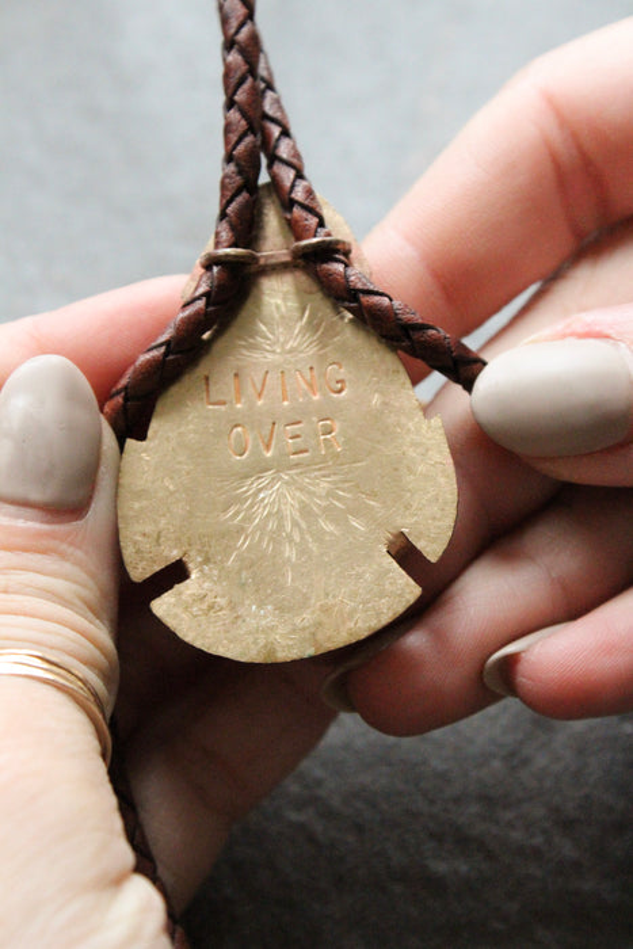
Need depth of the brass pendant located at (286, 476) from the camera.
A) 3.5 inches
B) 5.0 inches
B
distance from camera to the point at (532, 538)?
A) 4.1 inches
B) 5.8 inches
B
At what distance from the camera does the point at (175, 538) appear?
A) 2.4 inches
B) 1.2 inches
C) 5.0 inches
C
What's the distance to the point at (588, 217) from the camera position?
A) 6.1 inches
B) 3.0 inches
A
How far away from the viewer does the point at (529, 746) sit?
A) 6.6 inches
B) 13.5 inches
A
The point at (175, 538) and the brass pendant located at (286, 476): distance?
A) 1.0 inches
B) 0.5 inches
B
